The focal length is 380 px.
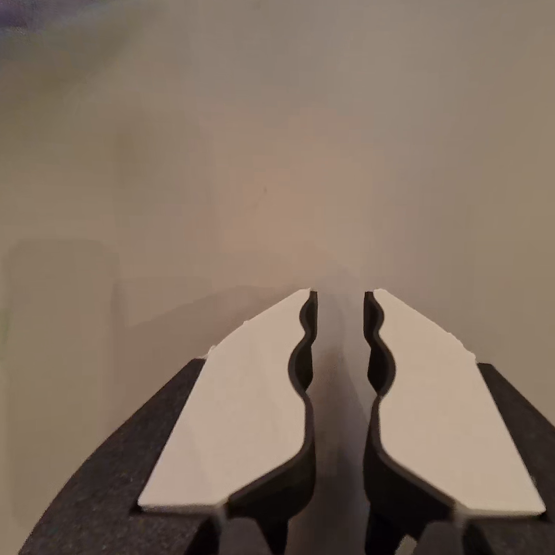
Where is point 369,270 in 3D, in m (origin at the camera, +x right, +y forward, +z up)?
(0.044, 0.171, 0.002)

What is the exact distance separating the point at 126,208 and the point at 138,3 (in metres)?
0.167

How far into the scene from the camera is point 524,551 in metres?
0.047

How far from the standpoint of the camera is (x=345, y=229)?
0.184 m

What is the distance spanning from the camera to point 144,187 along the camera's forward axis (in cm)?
22.8

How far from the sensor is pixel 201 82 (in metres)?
0.254

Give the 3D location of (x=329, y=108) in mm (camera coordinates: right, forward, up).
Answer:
(32, 220, 89)

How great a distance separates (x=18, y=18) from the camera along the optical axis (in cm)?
32.7

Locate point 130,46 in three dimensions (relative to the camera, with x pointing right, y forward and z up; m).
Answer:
(-0.087, 0.285, 0.143)

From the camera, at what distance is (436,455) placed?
0.208 feet

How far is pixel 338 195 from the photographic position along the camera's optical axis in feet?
0.635

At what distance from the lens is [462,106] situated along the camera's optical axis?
0.198 metres

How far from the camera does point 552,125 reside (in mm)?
179
